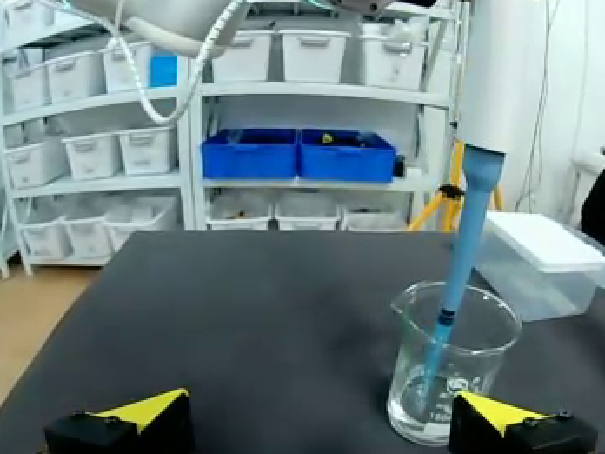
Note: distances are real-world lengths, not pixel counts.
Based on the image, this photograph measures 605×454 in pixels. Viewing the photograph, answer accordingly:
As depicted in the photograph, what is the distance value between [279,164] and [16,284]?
5.646 ft

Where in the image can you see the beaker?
(451, 366)

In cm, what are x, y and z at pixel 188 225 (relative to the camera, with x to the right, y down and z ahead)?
(-55.6, -1.7, 173.9)

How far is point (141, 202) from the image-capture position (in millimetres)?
1896

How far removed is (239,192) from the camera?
6.398 feet

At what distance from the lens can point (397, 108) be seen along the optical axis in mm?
2024

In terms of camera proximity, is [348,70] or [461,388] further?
[348,70]

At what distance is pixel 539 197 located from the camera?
2.171m

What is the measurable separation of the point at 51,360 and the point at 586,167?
246.6 centimetres

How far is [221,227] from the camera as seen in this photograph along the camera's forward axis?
1.718 meters

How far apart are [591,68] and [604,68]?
0.475 ft

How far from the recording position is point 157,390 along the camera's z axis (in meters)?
0.218

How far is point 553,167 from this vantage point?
2.103m

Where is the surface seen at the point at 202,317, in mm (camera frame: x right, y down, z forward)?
(-87, 76, 301)

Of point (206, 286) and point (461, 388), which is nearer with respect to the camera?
point (461, 388)

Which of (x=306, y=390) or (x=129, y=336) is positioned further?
(x=129, y=336)

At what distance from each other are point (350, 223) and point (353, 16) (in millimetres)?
1129

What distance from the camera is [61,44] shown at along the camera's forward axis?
1.734m
